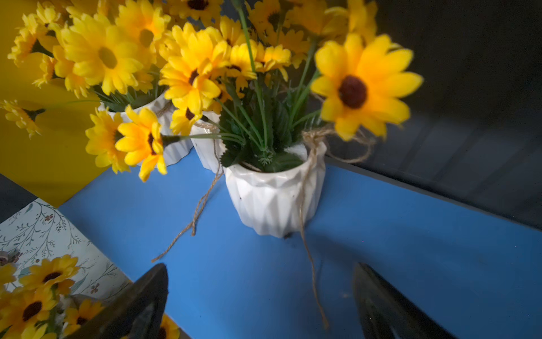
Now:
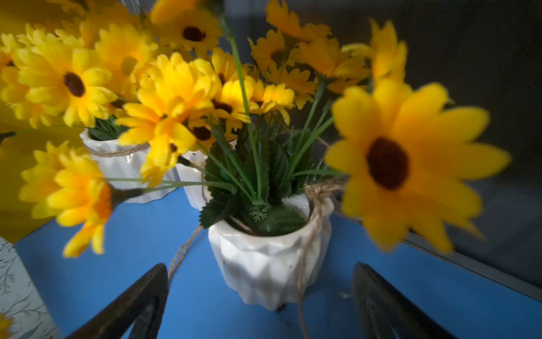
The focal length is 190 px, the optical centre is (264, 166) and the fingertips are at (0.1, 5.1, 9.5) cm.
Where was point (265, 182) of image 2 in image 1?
[269, 132]
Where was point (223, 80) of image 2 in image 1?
[231, 45]
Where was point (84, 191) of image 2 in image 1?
[140, 139]
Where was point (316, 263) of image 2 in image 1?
[313, 195]
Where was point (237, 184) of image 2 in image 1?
[247, 134]
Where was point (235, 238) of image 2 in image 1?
[248, 176]
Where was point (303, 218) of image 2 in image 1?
[302, 161]
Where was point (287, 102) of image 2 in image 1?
[285, 60]
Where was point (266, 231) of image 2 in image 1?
[273, 170]
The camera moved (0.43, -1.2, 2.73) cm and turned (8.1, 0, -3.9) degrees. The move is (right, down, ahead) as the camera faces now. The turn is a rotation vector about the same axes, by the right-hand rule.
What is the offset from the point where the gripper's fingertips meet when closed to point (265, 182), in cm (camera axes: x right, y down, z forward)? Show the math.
Same point in image 1: (269, 132)
Lens distortion: small, but non-square pixels can throw off triangulation
Depth: about 11.1 cm
Right of the camera = (x - centre x) * depth / focal length = (265 - 264) * 11.1 / 190 = 0.1 cm
Down from the camera = (y - centre y) * depth / focal length = (182 - 166) * 11.1 / 190 = 0.9 cm
From the fingertips = (right, down, depth) - fingertips = (0.1, 0.9, 11.1) - (0.1, 5.1, 9.5) = (0.0, -4.2, 1.6) cm
Would the fingertips close on that exact spot? no
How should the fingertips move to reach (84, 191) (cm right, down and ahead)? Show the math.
Same point in image 1: (140, 139)
Lens distortion: small
Without the rotation = (140, 139) rotated by (-8.1, 0, 3.9) degrees = (143, 158)
Disparity in x = 143 - 84 = 59 px
Pixels from centre = 143 - 264 = -121 px
Depth = (focal length * move right - pixels from centre * move ahead) / disparity = (190 * 0.43 - (-121) * 2.73) / 59 = (81.7 - (-330.33)) / 59 = 412.03 / 59 = 7.0 cm
Right of the camera = (x - centre x) * depth / focal length = (84 - 264) * 7.0 / 190 = -6.6 cm
Down from the camera = (y - centre y) * depth / focal length = (191 - 166) * 7.0 / 190 = 0.9 cm
From the fingertips = (right, down, depth) - fingertips = (-6.6, 0.9, 7.0) - (0.1, 5.1, 9.5) = (-6.7, -4.2, -2.5) cm
Would the fingertips close on that exact spot? no
